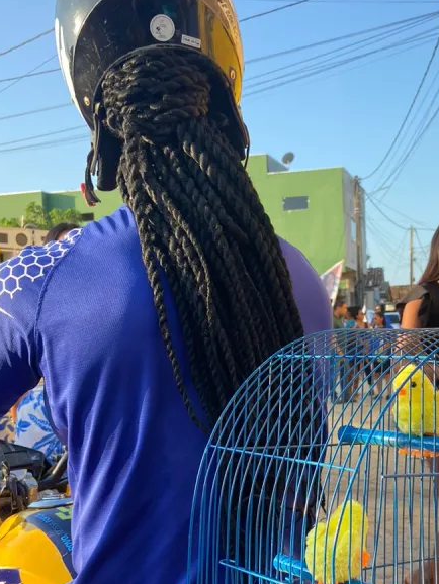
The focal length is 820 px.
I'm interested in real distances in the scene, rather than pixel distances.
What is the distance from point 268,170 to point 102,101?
41.7 m

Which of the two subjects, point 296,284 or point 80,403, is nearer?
point 80,403

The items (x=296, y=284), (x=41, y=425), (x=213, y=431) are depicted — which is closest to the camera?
(x=213, y=431)

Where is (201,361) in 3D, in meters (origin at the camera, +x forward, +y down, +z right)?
(1.22, 0.10, -0.03)

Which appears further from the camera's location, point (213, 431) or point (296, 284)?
point (296, 284)

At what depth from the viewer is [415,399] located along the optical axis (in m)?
1.24

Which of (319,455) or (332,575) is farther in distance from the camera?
(319,455)

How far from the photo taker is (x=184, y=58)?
1381 mm

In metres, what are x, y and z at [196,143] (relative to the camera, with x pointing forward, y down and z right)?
(1.34, -0.23, -0.03)

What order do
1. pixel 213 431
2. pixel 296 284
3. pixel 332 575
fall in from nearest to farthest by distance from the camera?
pixel 332 575 → pixel 213 431 → pixel 296 284

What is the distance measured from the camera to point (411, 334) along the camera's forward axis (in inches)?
50.0

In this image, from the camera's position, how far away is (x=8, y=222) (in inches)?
1665

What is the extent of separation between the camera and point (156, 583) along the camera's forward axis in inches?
47.1

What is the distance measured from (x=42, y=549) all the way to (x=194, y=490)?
2.03 ft

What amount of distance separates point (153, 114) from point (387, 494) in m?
0.69

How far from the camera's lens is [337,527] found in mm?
974

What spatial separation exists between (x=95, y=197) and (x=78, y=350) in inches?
22.0

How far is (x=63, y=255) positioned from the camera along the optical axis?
124 cm

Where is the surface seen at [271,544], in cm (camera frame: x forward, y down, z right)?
(114, 36, 7)

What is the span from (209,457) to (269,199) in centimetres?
3952

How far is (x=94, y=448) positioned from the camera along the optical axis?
1.21 metres

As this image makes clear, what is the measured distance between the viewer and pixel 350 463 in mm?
1061

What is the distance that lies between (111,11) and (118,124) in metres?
0.20
